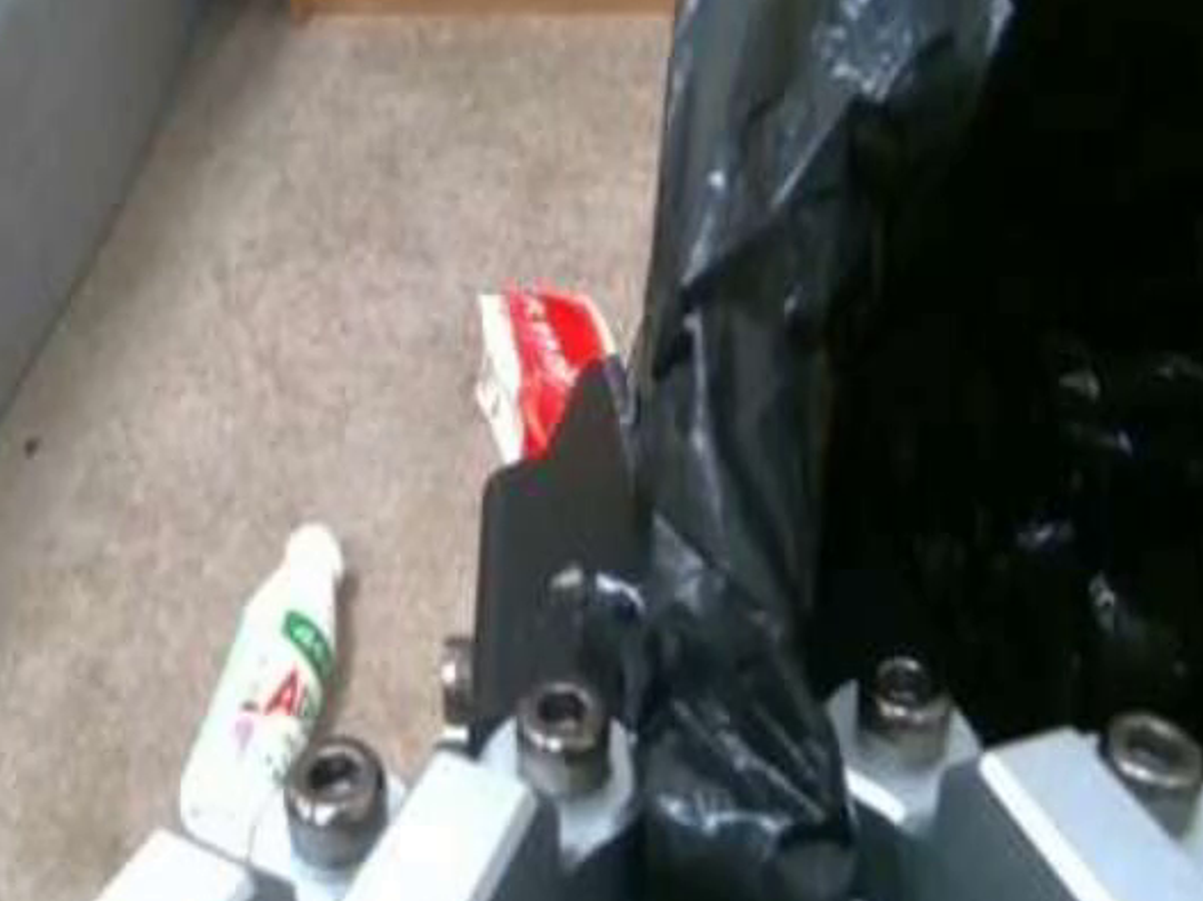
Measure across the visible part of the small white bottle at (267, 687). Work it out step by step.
Actual span ≈ 4.7 cm
Endpoints: (223, 671), (321, 708)
Apparent span = sqrt((321 - 223)^2 + (708 - 671)^2) = 105 px
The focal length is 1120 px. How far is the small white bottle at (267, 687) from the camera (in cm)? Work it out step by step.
Distance = focal length * actual span / apparent span = 1120 * 4.7 / 105 = 50.1 cm
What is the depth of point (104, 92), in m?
0.797
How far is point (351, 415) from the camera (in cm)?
68.8
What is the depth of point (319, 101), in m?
0.903
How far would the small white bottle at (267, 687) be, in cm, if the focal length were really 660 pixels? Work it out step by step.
Distance = focal length * actual span / apparent span = 660 * 4.7 / 105 = 29.5 cm
